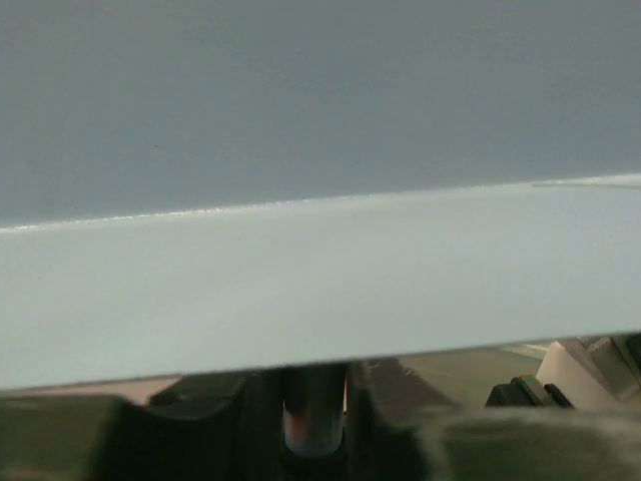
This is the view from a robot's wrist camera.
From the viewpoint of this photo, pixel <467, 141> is 9.2 centimetres away.
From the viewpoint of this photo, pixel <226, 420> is 7.1 centimetres away.
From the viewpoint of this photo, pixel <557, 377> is 19.6 centimetres away.
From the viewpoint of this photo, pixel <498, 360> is 34.5 centimetres away.
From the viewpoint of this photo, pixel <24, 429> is 3.2 centimetres away.
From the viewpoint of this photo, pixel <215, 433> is 6.5 centimetres away.
